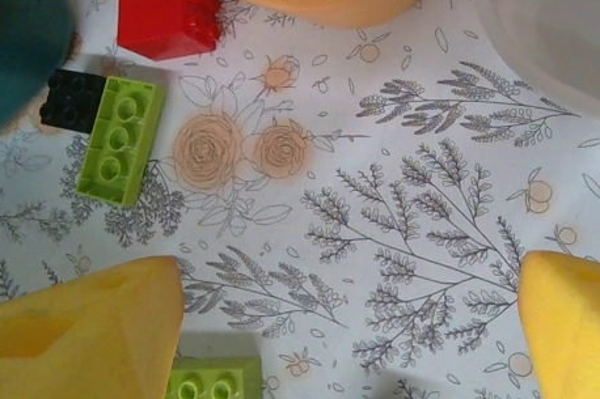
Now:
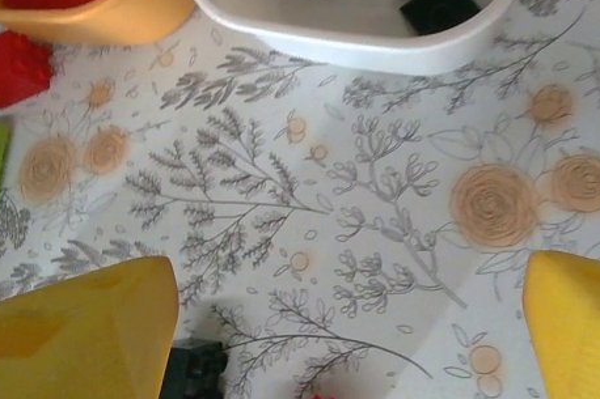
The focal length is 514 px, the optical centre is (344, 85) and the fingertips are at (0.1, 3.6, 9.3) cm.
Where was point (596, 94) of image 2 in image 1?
out of view
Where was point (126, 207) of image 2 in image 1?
[302, 228]
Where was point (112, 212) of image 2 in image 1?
[284, 229]
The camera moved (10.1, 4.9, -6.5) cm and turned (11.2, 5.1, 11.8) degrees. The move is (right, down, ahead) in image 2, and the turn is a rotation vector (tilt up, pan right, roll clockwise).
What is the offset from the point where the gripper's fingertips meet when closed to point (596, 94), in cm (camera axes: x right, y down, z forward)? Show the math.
In image 1: out of view, so can't triangulate
Depth by eye ≈ 24.2 cm
Right of the camera = (x - centre x) · depth / focal length = (596 - 344) · 24.2 / 514 = 11.9 cm
Down from the camera = (y - centre y) · depth / focal length = (94 - 85) · 24.2 / 514 = 0.4 cm
From the fingertips = (right, down, depth) - fingertips = (11.9, 0.4, 24.2) - (0.1, 3.6, 9.3) = (11.8, -3.2, 14.9) cm
If I closed now, would that point be between the fingertips? no
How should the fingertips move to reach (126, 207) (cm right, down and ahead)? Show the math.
In image 1: (302, 228)
Lens distortion: small
With the camera's turn undone = (302, 228) rotated by (-11.2, -5.1, -11.8) degrees = (294, 357)
Shift in x = 294 - 126 = 168 px
Pixels from centre = 294 - 344 = -50 px
Depth = (focal length · move right - pixels from centre · move ahead) / shift = (514 · 10.1 - (-50) · (-6.5)) / 168 = (5191.4 - 325) / 168 = 4866.4 / 168 = 29.0 cm
Right of the camera = (x - centre x) · depth / focal length = (126 - 344) · 29.0 / 514 = -12.3 cm
Down from the camera = (y - centre y) · depth / focal length = (207 - 85) · 29.0 / 514 = 6.9 cm
From the fingertips = (right, down, depth) - fingertips = (-12.3, 6.9, 29.0) - (0.1, 3.6, 9.3) = (-12.4, 3.3, 19.7) cm
If I closed now, would that point be between the fingertips? no
